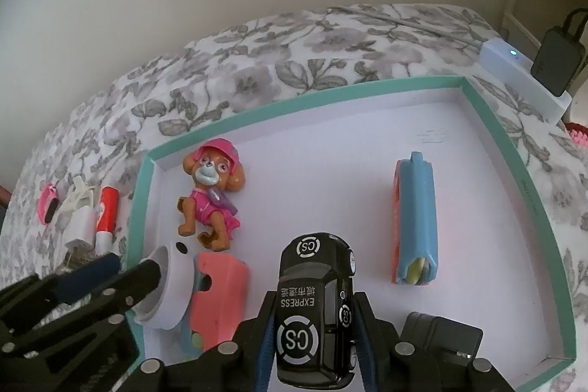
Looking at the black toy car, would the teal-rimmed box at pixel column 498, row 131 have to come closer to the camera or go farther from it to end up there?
Closer.
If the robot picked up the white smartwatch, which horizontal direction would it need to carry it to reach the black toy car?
Right.
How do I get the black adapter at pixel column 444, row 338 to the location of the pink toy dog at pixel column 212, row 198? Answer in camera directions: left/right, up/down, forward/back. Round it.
12 centimeters left, 7 centimeters up and 7 centimeters forward.
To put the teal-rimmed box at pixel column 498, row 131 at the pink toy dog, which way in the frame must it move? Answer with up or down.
Down.
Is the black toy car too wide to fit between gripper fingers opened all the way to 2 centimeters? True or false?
True.
